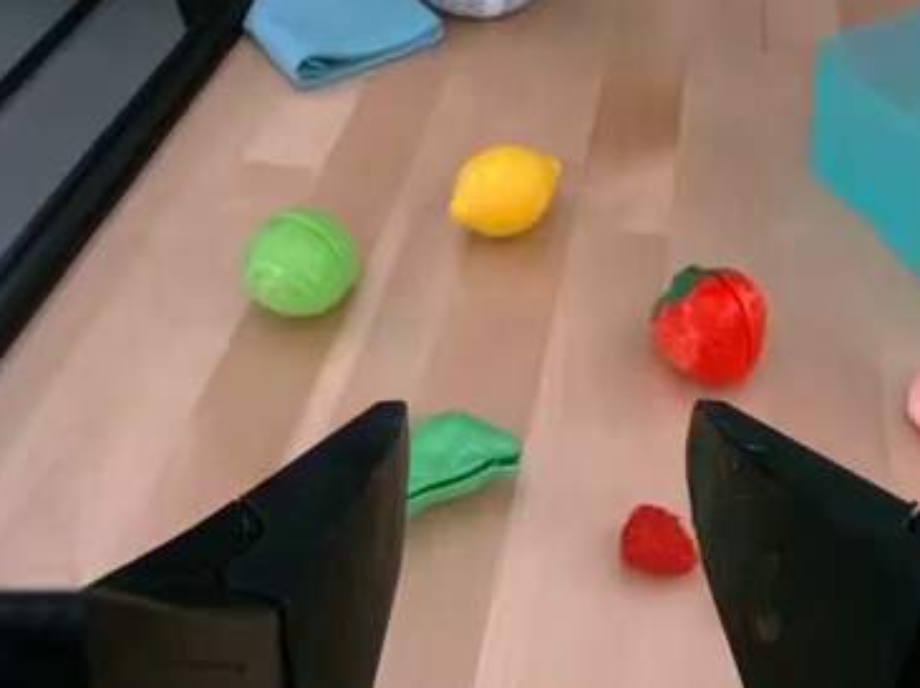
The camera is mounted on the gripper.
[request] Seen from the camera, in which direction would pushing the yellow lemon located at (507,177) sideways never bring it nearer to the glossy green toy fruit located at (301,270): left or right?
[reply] right
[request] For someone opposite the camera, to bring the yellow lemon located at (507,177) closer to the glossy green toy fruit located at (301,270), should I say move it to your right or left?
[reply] right
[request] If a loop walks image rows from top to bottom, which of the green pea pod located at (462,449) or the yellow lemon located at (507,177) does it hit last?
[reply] the green pea pod
